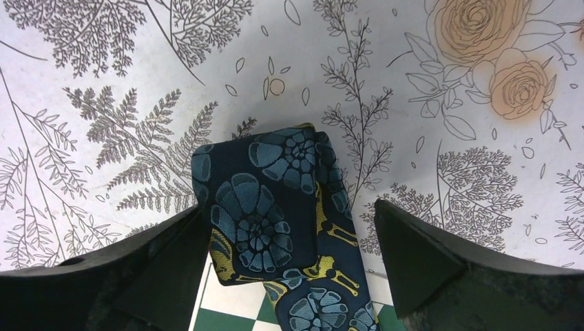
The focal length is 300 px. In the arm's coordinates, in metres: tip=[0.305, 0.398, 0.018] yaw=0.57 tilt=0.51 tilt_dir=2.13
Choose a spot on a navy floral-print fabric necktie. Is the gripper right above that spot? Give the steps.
Navy floral-print fabric necktie: at (273, 196)
Going straight down, the gripper lands at: (293, 205)
Gap right in the image: about -0.007 m
Gap up in the image: about 0.021 m
Image right, in the arm's axes = (cos(yaw), sin(yaw)) = (cos(0.57), sin(0.57)) = (0.842, 0.540)
Image up, in the arm's axes = (-sin(yaw), cos(yaw)) = (-0.540, 0.842)
Move = gap right * image right + gap up * image up = -0.007 * (0.842, 0.540) + 0.021 * (-0.540, 0.842) = (-0.017, 0.014) m
Target = tip + move = (0.305, 0.398) + (-0.017, 0.014) = (0.288, 0.412) m
Distance to move = sqrt((-0.017)^2 + 0.014^2) = 0.022 m
Lined up (within 0.02 m)? 0.022 >= 0.02, so no
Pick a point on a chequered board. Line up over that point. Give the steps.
Chequered board: at (234, 307)
Going straight down, the gripper lands at: (293, 205)
Gap right in the image: about -0.038 m
Gap up in the image: about -0.079 m
Image right, in the arm's axes = (cos(yaw), sin(yaw)) = (cos(0.57), sin(0.57)) = (0.842, 0.540)
Image up, in the arm's axes = (-sin(yaw), cos(yaw)) = (-0.540, 0.842)
Move = gap right * image right + gap up * image up = -0.038 * (0.842, 0.540) + (-0.079) * (-0.540, 0.842) = (0.011, -0.087) m
Target = tip + move = (0.305, 0.398) + (0.011, -0.087) = (0.316, 0.311) m
Distance to move = sqrt(0.011^2 + (-0.087)^2) = 0.088 m
Already lined up (within 0.02 m)? 0.088 >= 0.02, so no
